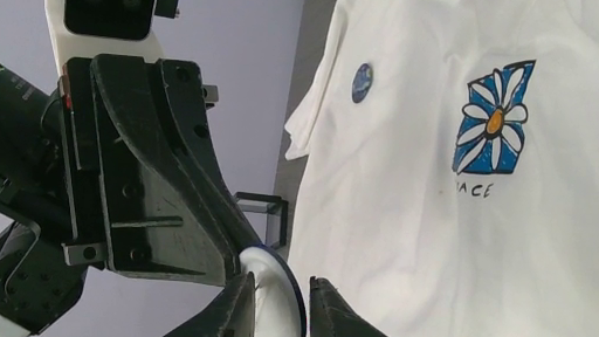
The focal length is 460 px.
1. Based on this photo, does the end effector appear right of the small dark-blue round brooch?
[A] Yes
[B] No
[B]
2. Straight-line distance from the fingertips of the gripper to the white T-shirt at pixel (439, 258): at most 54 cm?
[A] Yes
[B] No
[A]
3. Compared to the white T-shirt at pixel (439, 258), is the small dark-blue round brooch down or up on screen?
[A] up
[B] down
[A]
